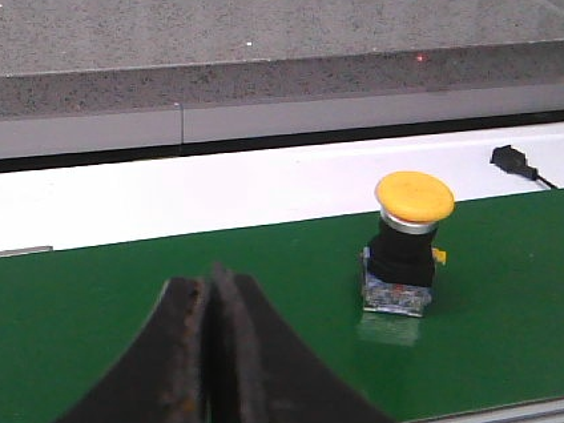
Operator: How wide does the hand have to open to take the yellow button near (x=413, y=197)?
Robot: 3.6 cm
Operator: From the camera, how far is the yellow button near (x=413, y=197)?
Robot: 32.1 cm
